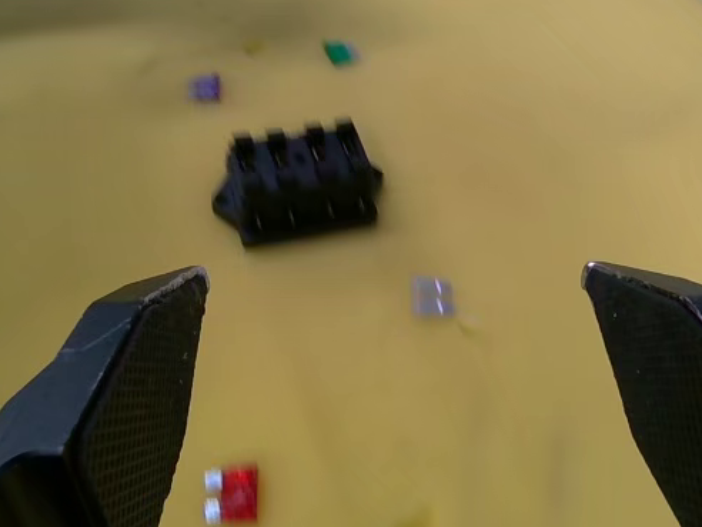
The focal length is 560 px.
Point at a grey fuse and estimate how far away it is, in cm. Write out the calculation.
Location: (433, 296)
Edge pixels: (413, 297), (453, 297)
Size in pixels = 453 - 413 = 40 px
True size ~ 1.6 cm
Depth = focal length * true size / size in pixels = 560 * 1.6 / 40 = 22.4 cm
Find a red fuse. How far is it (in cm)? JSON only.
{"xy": [231, 492], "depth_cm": 18.9}
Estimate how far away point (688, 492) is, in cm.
7.3
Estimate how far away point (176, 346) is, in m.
0.085
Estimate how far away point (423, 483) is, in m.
0.189
